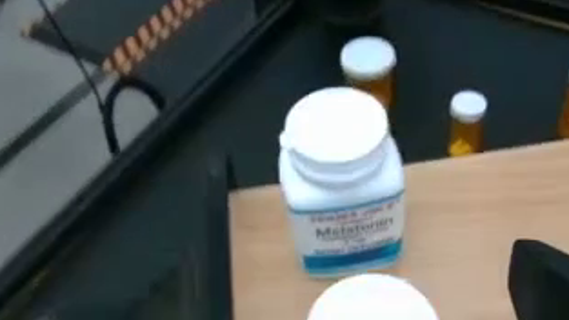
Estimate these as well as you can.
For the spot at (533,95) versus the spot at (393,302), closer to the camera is the spot at (393,302).
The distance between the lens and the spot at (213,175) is 281 millimetres.
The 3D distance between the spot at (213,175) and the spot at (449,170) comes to 122 millimetres.
